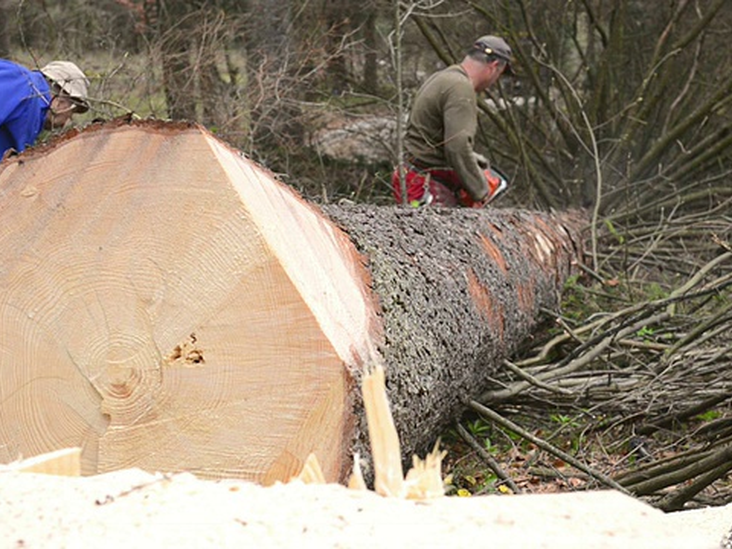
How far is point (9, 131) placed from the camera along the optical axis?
4.13 meters

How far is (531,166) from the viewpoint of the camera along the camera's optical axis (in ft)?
28.3

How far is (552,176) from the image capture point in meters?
8.96

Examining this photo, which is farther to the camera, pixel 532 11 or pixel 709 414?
pixel 532 11

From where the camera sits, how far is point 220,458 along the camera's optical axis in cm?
234

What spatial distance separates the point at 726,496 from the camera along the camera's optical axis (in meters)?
3.21

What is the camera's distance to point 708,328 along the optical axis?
14.3 ft

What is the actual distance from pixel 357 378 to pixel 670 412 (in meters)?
1.92

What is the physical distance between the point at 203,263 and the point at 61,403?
47 centimetres

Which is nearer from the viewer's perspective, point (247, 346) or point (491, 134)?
point (247, 346)

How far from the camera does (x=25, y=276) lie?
2472 millimetres

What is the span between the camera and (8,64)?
4117 mm

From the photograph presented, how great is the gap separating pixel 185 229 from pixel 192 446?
19.4 inches

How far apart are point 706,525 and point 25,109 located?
11.4 ft

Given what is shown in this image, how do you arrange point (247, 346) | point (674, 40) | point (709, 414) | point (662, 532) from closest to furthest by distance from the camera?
point (662, 532) → point (247, 346) → point (709, 414) → point (674, 40)

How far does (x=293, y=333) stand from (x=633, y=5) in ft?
27.5

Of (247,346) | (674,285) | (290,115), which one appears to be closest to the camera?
(247,346)

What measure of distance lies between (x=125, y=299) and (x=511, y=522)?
4.71 feet

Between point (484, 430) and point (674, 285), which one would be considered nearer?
point (484, 430)

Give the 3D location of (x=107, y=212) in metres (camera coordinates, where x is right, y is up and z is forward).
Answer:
(-0.60, 0.14, 2.45)

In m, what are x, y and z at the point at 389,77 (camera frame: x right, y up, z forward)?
(0.21, 1.74, 9.20)

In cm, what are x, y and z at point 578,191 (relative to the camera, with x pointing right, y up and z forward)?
(180, 70, 876)

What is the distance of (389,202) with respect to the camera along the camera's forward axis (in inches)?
320
